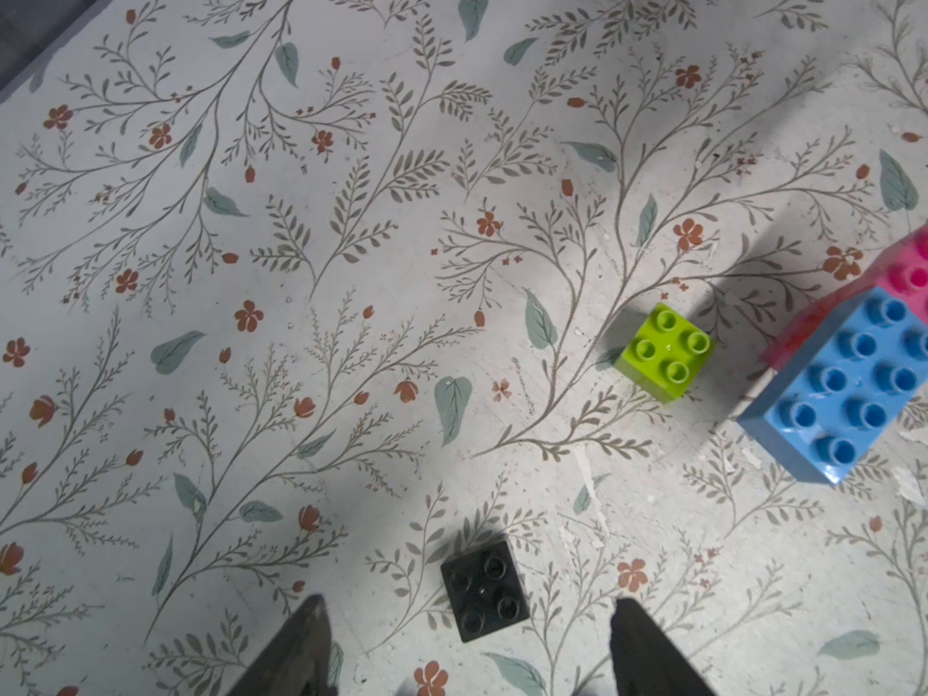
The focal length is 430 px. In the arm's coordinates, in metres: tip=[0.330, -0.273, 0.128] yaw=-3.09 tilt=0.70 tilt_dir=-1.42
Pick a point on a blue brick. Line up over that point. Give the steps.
Blue brick: pixel (817, 417)
Spot straight below the gripper: (501, 555)
Error right in the image ≈ 0.110 m
Error up in the image ≈ 0.048 m
Image right, in the arm's axes = (cos(yaw), sin(yaw)) = (cos(-3.09), sin(-3.09)) = (-0.999, -0.052)
Image up, in the arm's axes = (-sin(yaw), cos(yaw)) = (0.052, -0.999)
Move = error right × image right + error up × image up = 0.110 × (-0.999, -0.052) + 0.048 × (0.052, -0.999) = (-0.107, -0.054) m
Goal = tip + move = (0.330, -0.273) + (-0.107, -0.054) = (0.223, -0.327) m
Distance to move = √((-0.107)² + (-0.054)²) = 0.120 m
Lined up already (within 0.02 m)? 0.120 ≥ 0.02, so no
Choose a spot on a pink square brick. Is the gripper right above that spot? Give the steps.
Pink square brick: pixel (922, 270)
Spot straight below the gripper: (501, 555)
Error right in the image ≈ 0.152 m
Error up in the image ≈ 0.096 m
Image right, in the arm's axes = (cos(yaw), sin(yaw)) = (cos(-3.09), sin(-3.09)) = (-0.999, -0.052)
Image up, in the arm's axes = (-sin(yaw), cos(yaw)) = (0.052, -0.999)
Move = error right × image right + error up × image up = 0.152 × (-0.999, -0.052) + 0.096 × (0.052, -0.999) = (-0.147, -0.104) m
Goal = tip + move = (0.330, -0.273) + (-0.147, -0.104) = (0.183, -0.377) m
Distance to move = √((-0.147)² + (-0.104)²) = 0.180 m
Lined up (within 0.02 m)? 0.180 ≥ 0.02, so no
